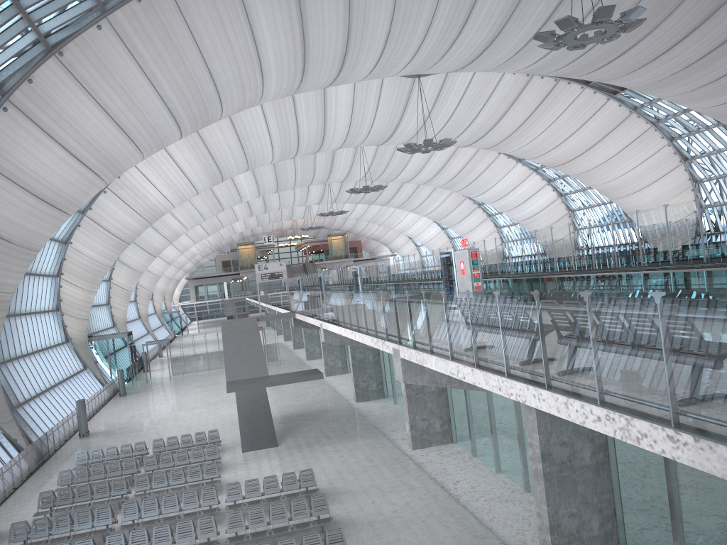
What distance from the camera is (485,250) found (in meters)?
23.0

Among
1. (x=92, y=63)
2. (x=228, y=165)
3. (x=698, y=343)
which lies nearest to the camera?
(x=698, y=343)

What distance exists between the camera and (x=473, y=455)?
21187mm

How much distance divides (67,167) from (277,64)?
969 cm

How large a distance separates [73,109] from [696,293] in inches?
942

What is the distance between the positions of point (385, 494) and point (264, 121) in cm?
2996

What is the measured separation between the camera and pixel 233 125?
136ft

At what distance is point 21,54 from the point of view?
20622mm

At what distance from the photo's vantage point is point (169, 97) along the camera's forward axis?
2567 centimetres

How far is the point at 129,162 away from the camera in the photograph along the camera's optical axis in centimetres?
2847

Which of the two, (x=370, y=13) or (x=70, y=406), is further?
(x=70, y=406)

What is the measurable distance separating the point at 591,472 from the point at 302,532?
7453 millimetres

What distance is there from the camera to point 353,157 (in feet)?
207

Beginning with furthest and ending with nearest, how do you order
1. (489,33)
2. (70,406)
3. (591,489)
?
1. (70,406)
2. (489,33)
3. (591,489)

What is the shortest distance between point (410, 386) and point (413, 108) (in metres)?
27.7

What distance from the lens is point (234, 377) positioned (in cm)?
2480

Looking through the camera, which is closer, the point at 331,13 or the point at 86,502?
the point at 86,502

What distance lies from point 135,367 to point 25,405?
18104 millimetres

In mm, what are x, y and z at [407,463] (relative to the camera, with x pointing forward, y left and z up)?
(21055, -1460, -6375)

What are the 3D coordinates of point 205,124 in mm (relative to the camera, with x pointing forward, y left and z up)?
(30290, 7600, 7122)

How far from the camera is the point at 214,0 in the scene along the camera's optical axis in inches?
901

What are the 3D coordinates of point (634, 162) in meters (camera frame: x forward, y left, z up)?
(50.76, -21.84, 8.90)
